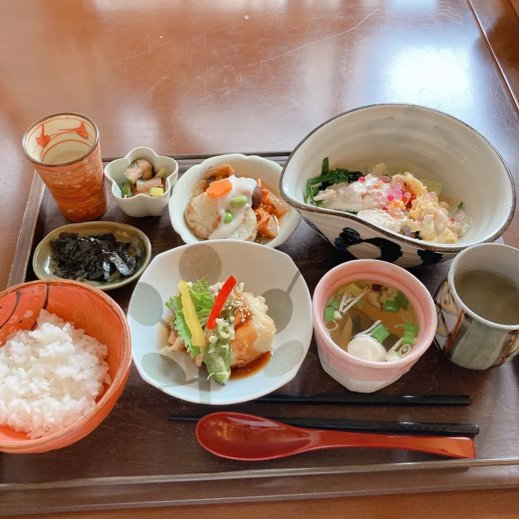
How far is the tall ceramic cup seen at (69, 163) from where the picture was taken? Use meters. It's about 0.57 meters away.
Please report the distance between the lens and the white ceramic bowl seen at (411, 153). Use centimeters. Close to 62 centimeters.
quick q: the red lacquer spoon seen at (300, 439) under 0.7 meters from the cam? yes
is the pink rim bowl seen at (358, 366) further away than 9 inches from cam yes
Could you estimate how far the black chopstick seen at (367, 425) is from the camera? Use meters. About 0.50 meters from the camera.
